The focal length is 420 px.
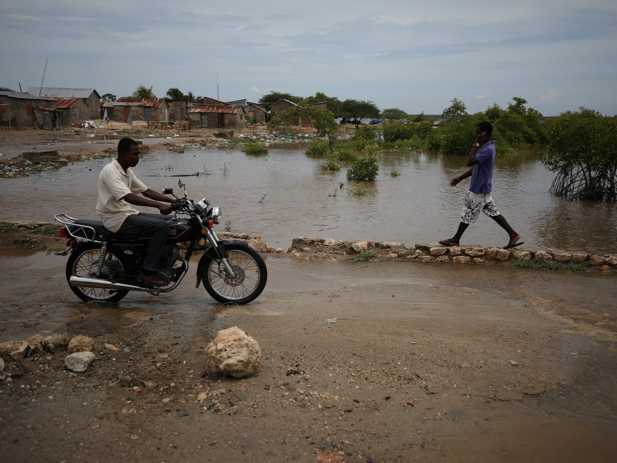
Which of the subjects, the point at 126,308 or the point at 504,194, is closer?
the point at 126,308

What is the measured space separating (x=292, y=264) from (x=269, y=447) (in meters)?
4.38

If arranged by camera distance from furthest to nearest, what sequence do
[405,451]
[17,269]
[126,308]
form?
[17,269] > [126,308] > [405,451]

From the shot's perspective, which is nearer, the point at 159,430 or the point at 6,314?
the point at 159,430

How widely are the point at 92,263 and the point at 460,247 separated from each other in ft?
17.8

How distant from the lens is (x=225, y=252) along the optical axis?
4.53m

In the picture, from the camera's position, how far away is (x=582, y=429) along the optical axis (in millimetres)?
2538

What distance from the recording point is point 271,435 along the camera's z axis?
246 centimetres

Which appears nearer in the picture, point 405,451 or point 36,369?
point 405,451

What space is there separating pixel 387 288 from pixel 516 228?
5885 millimetres

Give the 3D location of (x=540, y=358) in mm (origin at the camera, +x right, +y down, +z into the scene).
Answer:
(1894, 1038, 3348)

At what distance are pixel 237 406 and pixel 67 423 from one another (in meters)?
0.98

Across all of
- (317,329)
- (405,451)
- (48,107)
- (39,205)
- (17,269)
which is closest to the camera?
(405,451)

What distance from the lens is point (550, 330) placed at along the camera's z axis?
12.9 feet

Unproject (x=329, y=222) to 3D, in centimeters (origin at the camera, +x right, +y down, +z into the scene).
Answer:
(52, -23, 1035)

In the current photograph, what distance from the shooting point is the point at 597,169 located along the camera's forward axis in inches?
523

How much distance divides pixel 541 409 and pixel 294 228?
288 inches

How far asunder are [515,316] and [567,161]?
39.5 ft

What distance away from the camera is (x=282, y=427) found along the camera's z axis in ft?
8.28

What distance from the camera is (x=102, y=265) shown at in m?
4.57

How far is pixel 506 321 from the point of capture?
13.7ft

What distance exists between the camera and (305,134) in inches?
2148

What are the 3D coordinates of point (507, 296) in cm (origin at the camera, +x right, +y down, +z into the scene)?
(247, 80, 510)
